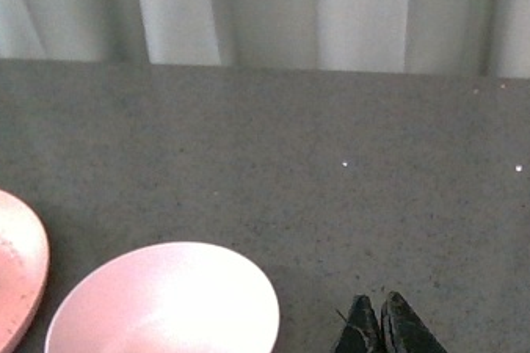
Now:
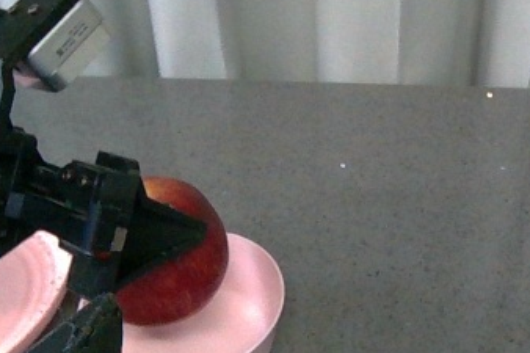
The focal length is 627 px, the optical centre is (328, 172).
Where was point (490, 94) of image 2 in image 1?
[503, 86]
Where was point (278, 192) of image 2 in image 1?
[274, 193]
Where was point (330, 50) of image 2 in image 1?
[332, 37]
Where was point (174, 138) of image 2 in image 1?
[163, 132]
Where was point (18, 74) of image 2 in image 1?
moved
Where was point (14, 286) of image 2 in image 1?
out of view
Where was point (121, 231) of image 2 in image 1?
moved
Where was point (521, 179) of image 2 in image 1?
out of view
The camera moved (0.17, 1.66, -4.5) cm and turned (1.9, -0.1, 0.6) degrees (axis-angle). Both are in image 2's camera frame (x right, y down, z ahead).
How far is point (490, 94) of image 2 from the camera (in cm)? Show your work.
Match in image 1: (503, 86)
Lens distortion: small
Corrected for the turn = (503, 86) rotated by (-1.9, 0.1, -0.6) degrees = (503, 105)
Parallax in x = 503 - 490 = 13 px
Pixels from centre = 503 - 328 = 175 px
Depth = (focal length * move right - pixels from centre * move ahead) / parallax = (627 * 0.17 - 175 * (-4.5)) / 13 = (106.59 - (-787.5)) / 13 = 894.09 / 13 = 68.8 cm
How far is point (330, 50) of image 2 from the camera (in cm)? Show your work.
Match in image 1: (332, 37)
Lens distortion: small
Corrected for the turn = (332, 37) rotated by (-1.9, 0.1, -0.6) degrees = (332, 59)
Parallax in y = 59 - 50 = 9 px, too small to triangulate
Depth: about 70.7 cm
